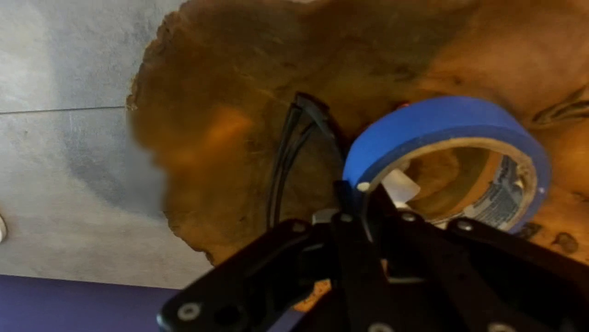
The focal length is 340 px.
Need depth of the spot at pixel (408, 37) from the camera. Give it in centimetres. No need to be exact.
roughly 16 cm
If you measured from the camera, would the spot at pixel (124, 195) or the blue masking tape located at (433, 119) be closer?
the blue masking tape located at (433, 119)
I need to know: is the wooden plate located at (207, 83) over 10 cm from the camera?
yep
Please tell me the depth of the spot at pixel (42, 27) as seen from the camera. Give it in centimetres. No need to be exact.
roughly 22 cm
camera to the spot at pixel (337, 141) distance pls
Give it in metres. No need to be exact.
roughly 0.20 m
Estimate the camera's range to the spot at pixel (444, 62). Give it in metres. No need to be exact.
roughly 0.17 m
